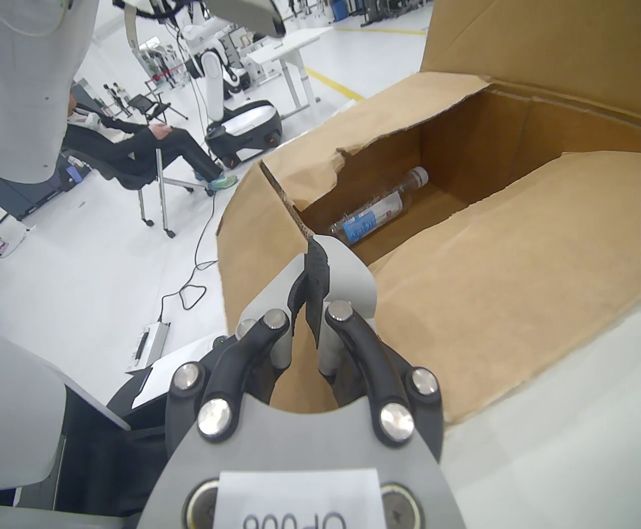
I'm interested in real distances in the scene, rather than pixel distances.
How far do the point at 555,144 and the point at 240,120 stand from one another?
7.424 feet

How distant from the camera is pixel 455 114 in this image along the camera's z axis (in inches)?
10.65

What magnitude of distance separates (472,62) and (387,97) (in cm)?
8.8

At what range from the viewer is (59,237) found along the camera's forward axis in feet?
8.89

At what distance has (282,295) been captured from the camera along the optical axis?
0.10 meters

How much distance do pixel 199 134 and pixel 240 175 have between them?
1.68 metres

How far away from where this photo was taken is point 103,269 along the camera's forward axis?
74.53 inches

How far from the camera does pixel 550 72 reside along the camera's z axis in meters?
0.17

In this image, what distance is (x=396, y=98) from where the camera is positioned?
0.25 m

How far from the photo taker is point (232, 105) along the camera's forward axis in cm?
350.4

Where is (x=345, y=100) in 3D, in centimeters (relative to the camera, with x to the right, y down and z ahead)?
(33.0, -150.6, 226.4)

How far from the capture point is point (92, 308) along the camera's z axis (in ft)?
5.33

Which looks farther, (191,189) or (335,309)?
(191,189)

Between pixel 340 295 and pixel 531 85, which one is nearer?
pixel 340 295

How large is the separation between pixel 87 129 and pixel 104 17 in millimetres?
5817

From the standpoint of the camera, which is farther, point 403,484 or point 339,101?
point 339,101

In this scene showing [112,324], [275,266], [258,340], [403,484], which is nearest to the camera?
[403,484]

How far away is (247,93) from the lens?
3.67 m

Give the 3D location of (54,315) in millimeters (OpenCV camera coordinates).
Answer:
(-1973, 449, 1743)

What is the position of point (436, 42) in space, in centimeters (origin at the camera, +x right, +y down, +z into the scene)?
(13.8, -23.5, 24.3)

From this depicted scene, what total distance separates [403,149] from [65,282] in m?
2.84

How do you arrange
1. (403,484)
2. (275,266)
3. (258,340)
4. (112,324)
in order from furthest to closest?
(112,324), (275,266), (258,340), (403,484)

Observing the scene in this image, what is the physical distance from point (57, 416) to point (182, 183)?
6.657ft
